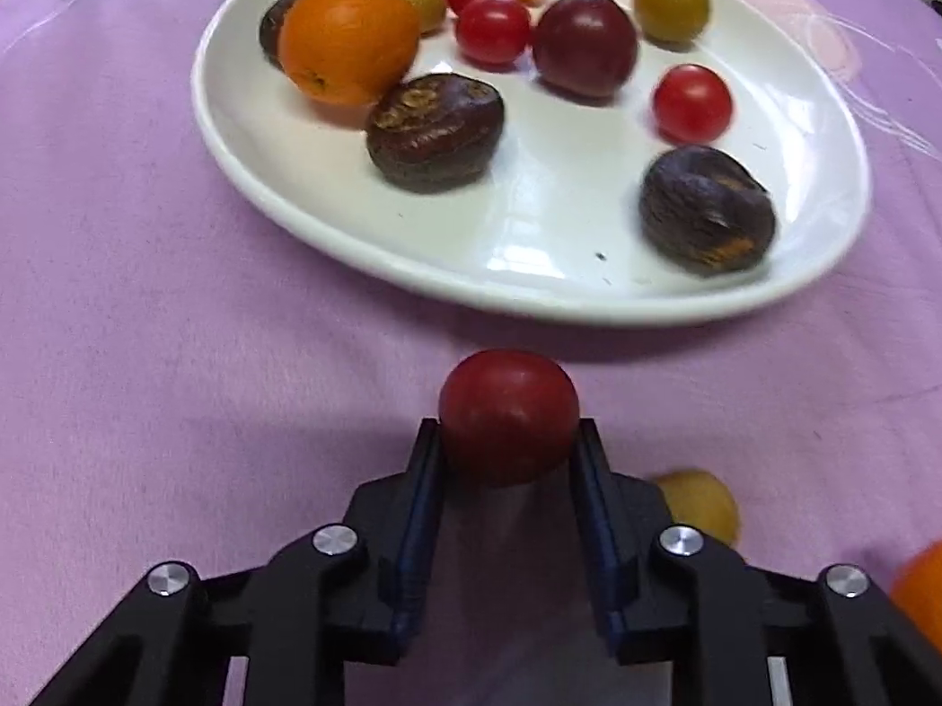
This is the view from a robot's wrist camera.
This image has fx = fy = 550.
<question>To move the dark brown fruit at pixel (705, 214) onto the spot of the red tomato at pixel (506, 405) by the shortest path, which way does it go in the image, left or right?</question>
<answer>left</answer>
<question>If the red tomato at pixel (506, 405) and the dark brown fruit at pixel (705, 214) traded places, would the red tomato at pixel (506, 405) end up to the left or right of the dark brown fruit at pixel (705, 214)?</question>
<answer>right</answer>
<question>After flipping this image so left swaps with right, is the yellow-green fruit at pixel (700, 502) on the right or left?</question>
<answer>left</answer>
